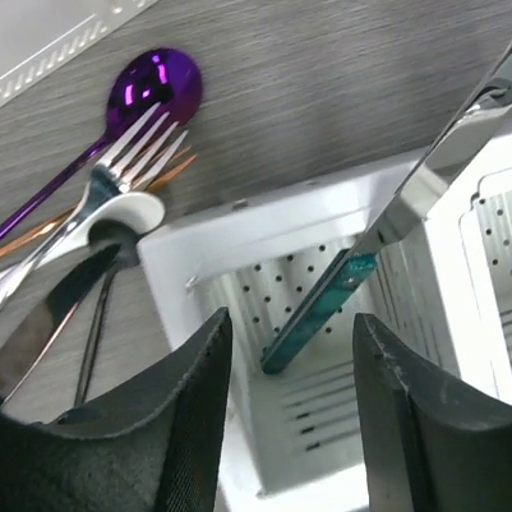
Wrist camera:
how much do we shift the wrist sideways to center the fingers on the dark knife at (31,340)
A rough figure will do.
15 centimeters to the left.
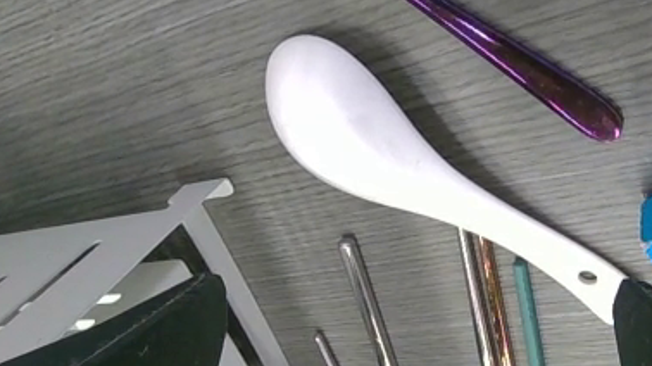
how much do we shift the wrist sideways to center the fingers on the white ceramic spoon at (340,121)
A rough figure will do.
2 centimeters to the left.
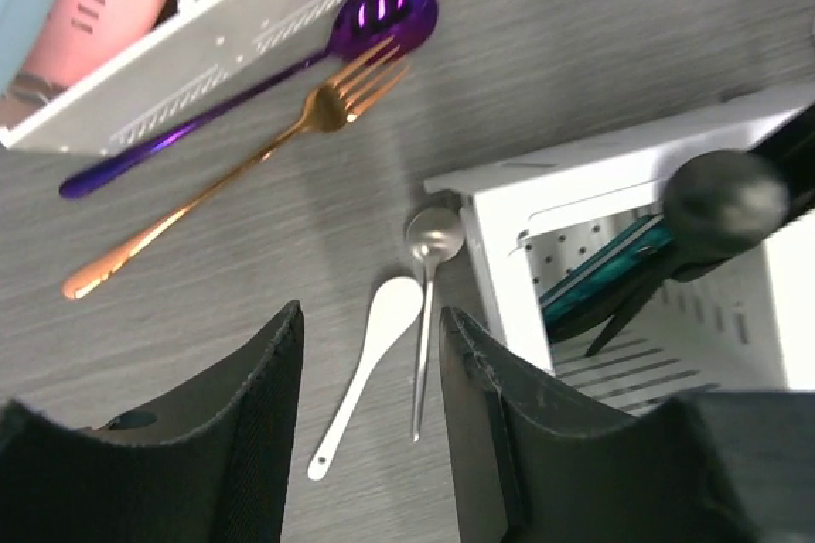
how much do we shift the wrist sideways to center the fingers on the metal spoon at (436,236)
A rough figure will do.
3 centimeters to the right.
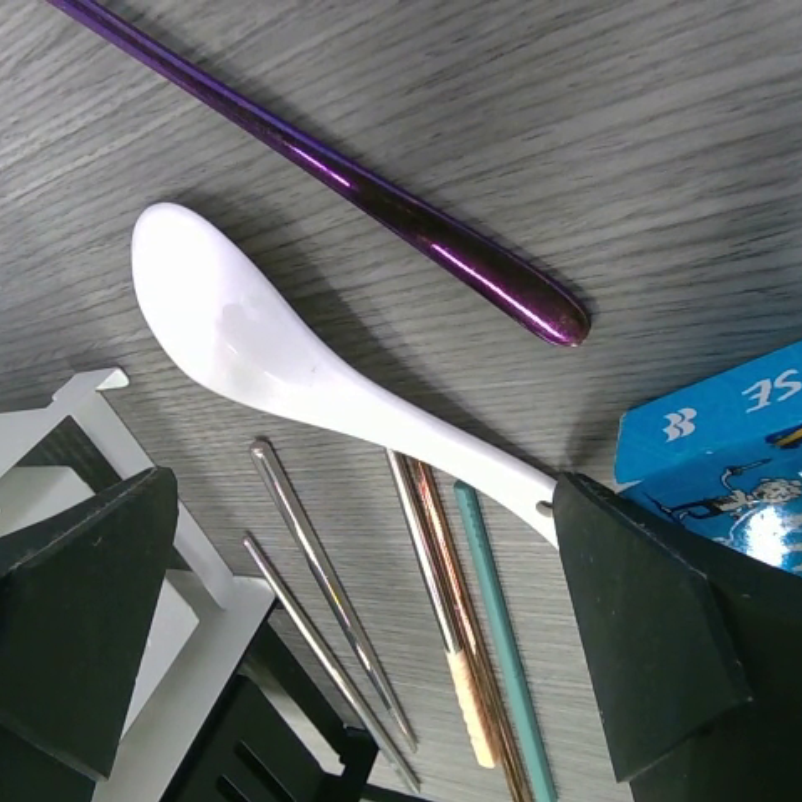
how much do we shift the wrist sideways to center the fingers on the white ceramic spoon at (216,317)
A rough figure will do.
3 centimeters to the left.
